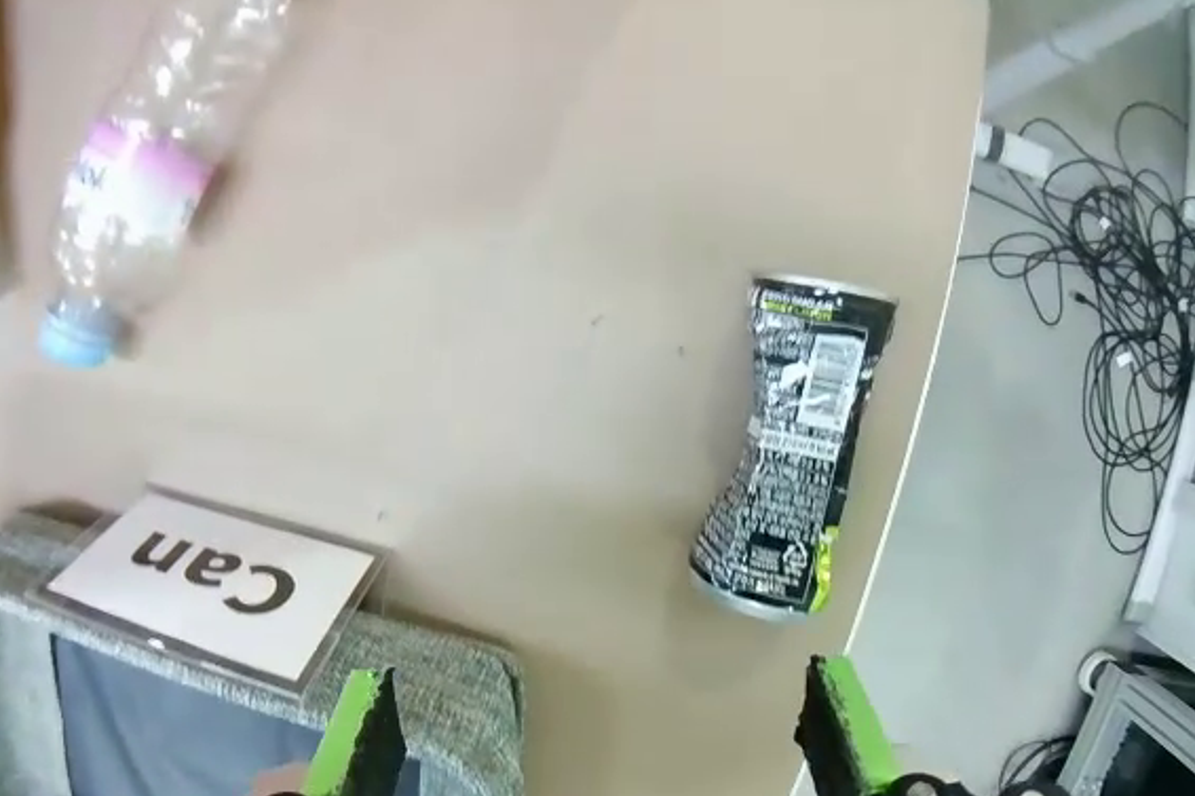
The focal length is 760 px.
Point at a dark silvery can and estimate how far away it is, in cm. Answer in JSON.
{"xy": [794, 448], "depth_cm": 24.3}
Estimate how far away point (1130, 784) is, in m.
1.004
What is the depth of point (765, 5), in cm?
25.2
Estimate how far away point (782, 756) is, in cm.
30.2
